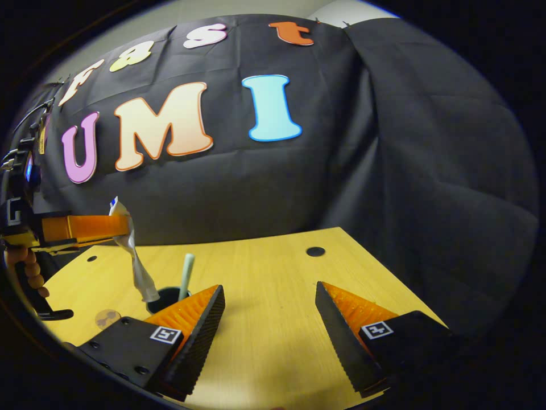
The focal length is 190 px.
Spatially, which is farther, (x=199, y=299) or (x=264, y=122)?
(x=264, y=122)

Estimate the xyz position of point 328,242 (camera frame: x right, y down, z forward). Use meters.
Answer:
(0.167, 0.126, 0.521)

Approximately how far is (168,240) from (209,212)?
0.210 meters

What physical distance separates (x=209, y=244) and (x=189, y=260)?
368 mm

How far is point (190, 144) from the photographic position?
1.753 feet

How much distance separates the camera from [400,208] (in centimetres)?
59.8

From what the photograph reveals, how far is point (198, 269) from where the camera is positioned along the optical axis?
430 mm

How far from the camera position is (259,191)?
23.59 inches

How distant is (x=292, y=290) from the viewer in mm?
329

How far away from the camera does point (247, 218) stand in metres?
0.616

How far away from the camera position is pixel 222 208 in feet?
1.952

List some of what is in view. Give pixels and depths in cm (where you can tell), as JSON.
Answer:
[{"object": "wooden table", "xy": [268, 274], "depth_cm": 39.5}, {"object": "round brown coaster", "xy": [107, 317]}, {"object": "cup", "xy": [165, 296], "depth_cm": 22.0}, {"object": "pale toothbrush", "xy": [186, 275], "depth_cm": 22.4}, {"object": "toothpaste tube", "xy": [134, 259]}]

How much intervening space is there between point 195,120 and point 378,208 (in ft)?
2.642

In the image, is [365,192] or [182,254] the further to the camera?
[365,192]

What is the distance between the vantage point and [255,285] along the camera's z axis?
1.171 feet

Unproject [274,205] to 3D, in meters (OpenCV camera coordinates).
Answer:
(0.007, 0.003, 0.620)

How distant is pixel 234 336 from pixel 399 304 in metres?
0.295
